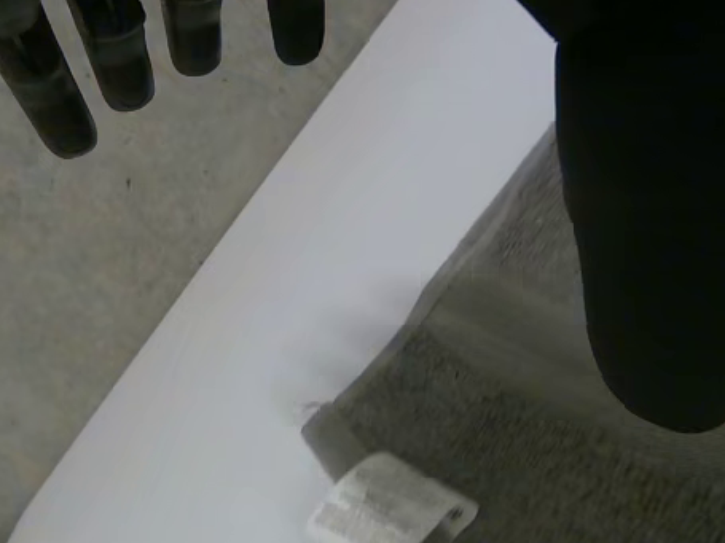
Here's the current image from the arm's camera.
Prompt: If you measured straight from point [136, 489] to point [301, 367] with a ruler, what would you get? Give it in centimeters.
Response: My estimate is 16.5 cm.

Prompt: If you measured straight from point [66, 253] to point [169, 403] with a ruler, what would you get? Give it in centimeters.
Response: My estimate is 19.5 cm.

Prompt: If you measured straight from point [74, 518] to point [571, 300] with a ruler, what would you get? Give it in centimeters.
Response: My estimate is 41.3 cm.

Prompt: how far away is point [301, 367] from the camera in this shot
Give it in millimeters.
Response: 335 mm from the camera.

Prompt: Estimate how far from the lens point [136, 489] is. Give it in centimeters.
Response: Approximately 40.0 cm.

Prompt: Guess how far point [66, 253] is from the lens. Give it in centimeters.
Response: Maybe 54.4 cm.

